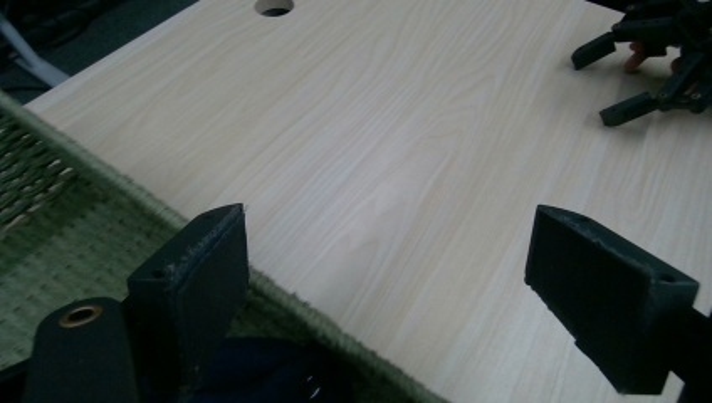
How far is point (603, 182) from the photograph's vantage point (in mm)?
326

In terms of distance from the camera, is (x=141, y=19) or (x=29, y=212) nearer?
(x=29, y=212)

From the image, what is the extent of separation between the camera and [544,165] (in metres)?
0.33

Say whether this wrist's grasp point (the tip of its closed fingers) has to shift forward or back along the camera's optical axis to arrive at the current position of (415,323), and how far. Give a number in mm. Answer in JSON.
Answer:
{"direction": "forward", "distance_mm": 142}

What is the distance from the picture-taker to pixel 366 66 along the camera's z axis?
0.40m

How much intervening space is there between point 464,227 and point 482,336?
8.5 cm

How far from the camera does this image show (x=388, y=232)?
29.2cm

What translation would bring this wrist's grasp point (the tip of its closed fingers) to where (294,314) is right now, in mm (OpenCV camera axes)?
(-33, 36, 28)

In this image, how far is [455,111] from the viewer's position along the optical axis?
36.5cm

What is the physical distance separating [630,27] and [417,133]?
244 mm

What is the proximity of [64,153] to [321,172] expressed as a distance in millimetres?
178

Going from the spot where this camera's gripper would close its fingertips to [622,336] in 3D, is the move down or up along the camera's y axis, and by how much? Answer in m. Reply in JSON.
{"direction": "down", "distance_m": 0.018}

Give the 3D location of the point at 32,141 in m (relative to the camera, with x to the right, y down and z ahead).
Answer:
(-0.235, -0.044, 0.262)

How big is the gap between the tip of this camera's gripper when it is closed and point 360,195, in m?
0.20

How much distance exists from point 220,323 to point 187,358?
0.53 inches

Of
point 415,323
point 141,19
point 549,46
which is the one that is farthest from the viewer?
point 141,19

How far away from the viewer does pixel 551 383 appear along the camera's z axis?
0.24m

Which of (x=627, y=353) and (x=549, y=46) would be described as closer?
(x=627, y=353)

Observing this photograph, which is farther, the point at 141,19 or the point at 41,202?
the point at 141,19

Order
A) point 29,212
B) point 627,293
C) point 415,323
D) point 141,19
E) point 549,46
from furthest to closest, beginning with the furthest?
point 141,19 → point 549,46 → point 29,212 → point 415,323 → point 627,293

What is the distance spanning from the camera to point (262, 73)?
1.277 ft

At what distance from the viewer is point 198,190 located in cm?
30.9

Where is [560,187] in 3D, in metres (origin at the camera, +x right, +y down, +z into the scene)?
(0.180, -0.013, 0.321)

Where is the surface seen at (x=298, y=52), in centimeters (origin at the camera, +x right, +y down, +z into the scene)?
(-6.5, -16.7, 40.7)

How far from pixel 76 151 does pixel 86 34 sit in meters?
1.79

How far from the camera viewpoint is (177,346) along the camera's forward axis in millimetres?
65

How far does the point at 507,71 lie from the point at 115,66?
1.408ft
